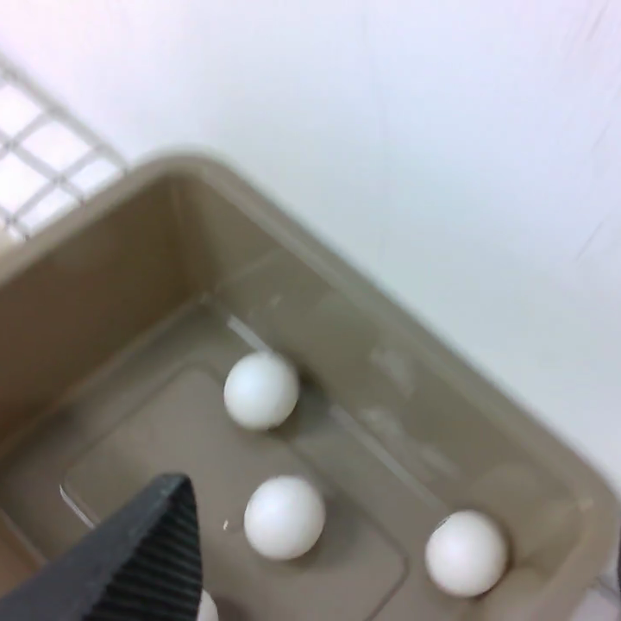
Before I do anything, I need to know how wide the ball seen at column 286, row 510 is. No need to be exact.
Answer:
4cm
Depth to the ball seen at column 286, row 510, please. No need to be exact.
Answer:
37cm
